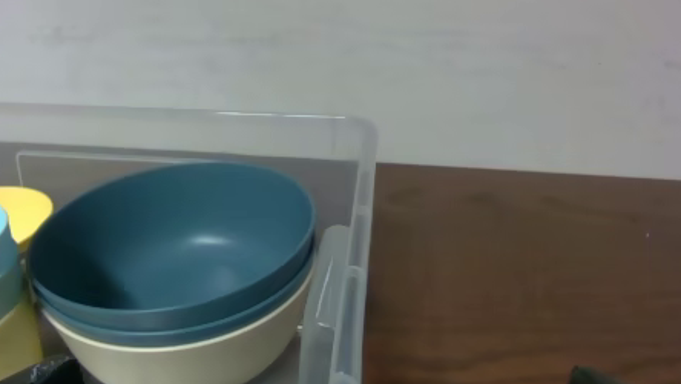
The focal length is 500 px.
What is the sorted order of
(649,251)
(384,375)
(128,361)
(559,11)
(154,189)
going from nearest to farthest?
(128,361), (384,375), (154,189), (649,251), (559,11)

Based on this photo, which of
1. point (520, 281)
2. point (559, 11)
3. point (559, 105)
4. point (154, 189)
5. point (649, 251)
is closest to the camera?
point (154, 189)

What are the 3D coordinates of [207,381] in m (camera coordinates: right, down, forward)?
(-0.070, 0.100, 0.253)

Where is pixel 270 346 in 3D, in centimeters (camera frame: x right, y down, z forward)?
(-3.8, 8.4, 26.5)

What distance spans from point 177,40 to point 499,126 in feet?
1.272

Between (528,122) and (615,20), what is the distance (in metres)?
0.128

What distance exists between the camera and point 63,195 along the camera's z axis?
15.69 inches

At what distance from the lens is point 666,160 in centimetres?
58.7

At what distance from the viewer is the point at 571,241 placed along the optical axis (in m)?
0.478

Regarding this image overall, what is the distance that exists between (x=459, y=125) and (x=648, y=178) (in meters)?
0.232

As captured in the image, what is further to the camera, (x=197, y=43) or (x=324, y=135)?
(x=197, y=43)

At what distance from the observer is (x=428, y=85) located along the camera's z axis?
1.877ft

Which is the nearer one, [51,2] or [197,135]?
[197,135]

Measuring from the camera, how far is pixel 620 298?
40.0cm

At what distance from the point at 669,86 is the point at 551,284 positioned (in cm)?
29.0

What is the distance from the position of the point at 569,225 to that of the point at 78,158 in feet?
1.492

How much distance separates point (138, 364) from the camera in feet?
0.774

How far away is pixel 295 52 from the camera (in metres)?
0.570

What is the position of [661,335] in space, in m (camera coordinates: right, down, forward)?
(0.231, 0.104, 0.362)

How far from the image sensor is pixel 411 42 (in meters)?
0.551

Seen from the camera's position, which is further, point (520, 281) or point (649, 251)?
point (649, 251)

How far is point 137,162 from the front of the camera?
1.246ft

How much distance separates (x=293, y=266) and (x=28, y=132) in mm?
259
